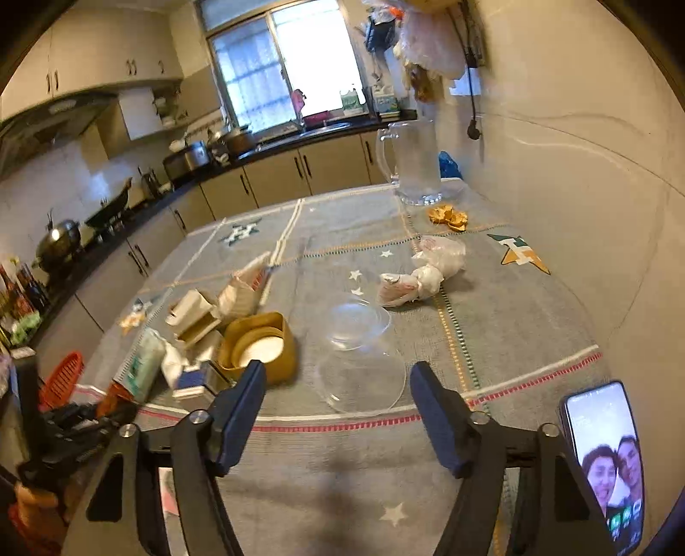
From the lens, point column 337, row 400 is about 7.6in away.
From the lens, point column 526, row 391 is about 5.9in away.
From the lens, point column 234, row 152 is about 64.4in away.
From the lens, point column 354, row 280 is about 12.0in away.
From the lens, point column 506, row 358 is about 7.0in away.
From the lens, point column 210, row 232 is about 23.0in away.
